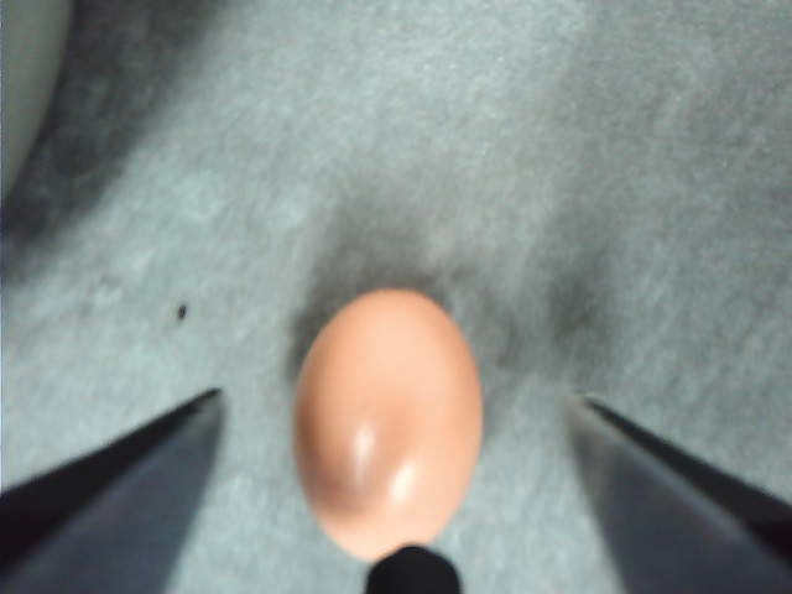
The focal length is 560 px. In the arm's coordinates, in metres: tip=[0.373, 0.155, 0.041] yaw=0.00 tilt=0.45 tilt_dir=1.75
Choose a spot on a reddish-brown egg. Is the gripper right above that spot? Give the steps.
Reddish-brown egg: pixel (386, 422)
Where the gripper would land: (410, 429)
Error right in the image: about -0.004 m
Error up in the image: about 0.003 m
Image right, in the arm's axes = (cos(yaw), sin(yaw)) = (cos(0.00), sin(0.00)) = (1.000, 0.000)
Image up, in the arm's axes = (-sin(yaw), cos(yaw)) = (0.000, 1.000)
Move = error right * image right + error up * image up = -0.004 * (1.000, 0.000) + 0.003 * (0.000, 1.000) = (-0.004, 0.003) m
Goal = tip + move = (0.373, 0.155) + (-0.004, 0.003) = (0.369, 0.158) m
Length of the move = sqrt((-0.004)^2 + 0.003^2) = 0.005 m
Lined up (within 0.02 m)? 0.005 < 0.02, so yes
